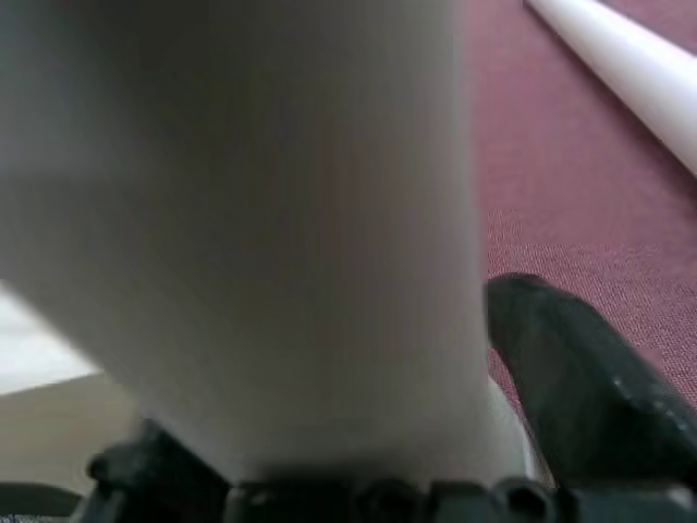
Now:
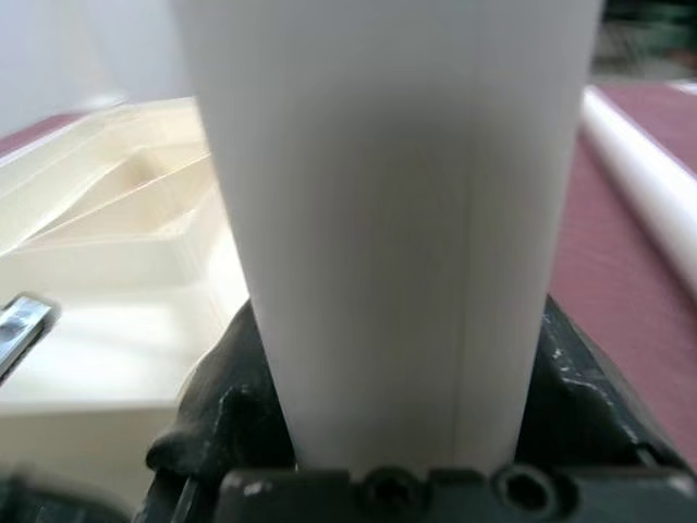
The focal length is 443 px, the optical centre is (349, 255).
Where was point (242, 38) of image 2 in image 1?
out of view
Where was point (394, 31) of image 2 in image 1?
out of view
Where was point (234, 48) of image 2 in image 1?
out of view
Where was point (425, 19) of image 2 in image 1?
out of view
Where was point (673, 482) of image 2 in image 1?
on the gripper
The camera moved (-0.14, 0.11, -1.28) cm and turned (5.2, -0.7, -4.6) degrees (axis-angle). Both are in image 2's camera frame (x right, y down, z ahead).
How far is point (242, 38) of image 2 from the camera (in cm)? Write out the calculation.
Same point in image 1: out of view, so can't triangulate
Estimated depth ~ 5.2 cm
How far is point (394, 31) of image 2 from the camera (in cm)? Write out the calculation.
Same point in image 1: out of view, so can't triangulate
Estimated depth ~ 4.9 cm
